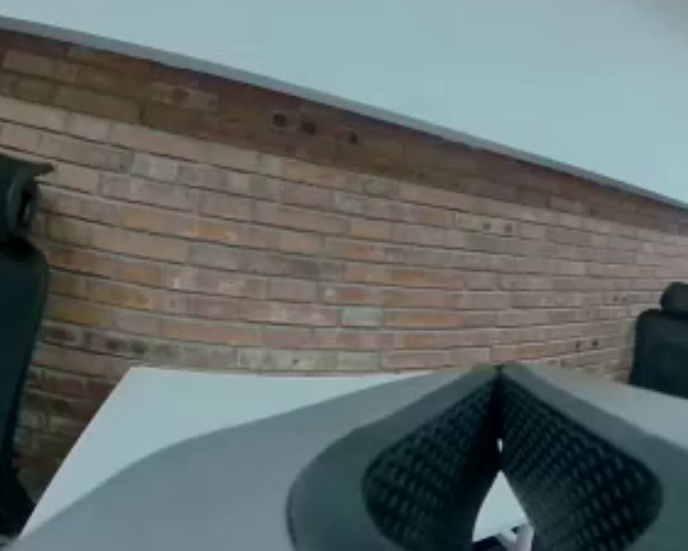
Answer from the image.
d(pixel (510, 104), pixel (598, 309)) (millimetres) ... 887
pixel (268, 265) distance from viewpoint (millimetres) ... 935
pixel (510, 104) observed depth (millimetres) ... 858
